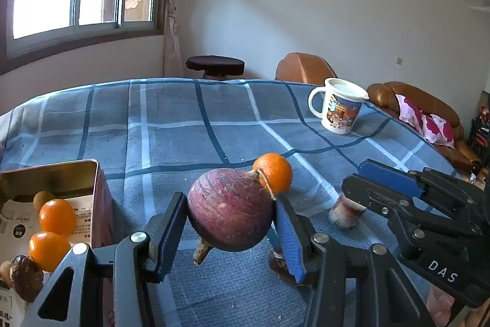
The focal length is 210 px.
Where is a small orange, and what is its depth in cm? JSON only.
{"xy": [275, 167], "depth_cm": 21.3}
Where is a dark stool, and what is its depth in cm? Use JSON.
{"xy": [217, 68], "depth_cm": 199.2}
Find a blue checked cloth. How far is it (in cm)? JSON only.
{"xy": [153, 135], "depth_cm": 29.5}
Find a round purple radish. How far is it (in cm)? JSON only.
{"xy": [230, 208], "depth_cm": 9.6}
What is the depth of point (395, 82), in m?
1.97
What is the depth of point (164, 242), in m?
0.07
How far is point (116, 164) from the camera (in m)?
0.24
